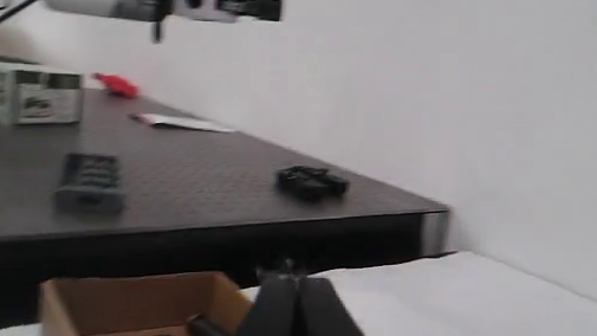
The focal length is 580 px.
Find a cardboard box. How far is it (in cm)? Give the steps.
Position in the image: (11, 92)
Opposite edges: (24, 123), (30, 66)
Size in the image = sqrt((30 - 24)^2 + (123 - 66)^2) = 57 px
Actual size ≈ 9.8 cm
Depth = focal length * actual size / size in the image = 580 * 9.8 / 57 = 99.7 cm
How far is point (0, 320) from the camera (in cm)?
50.7
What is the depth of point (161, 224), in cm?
61.3
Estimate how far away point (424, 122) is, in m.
0.985
